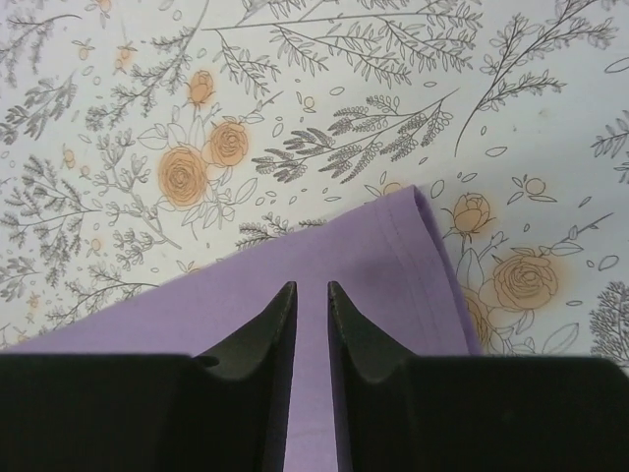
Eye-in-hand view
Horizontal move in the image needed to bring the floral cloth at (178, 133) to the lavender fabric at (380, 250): right.
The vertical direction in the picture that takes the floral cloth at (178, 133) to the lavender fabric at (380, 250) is down.
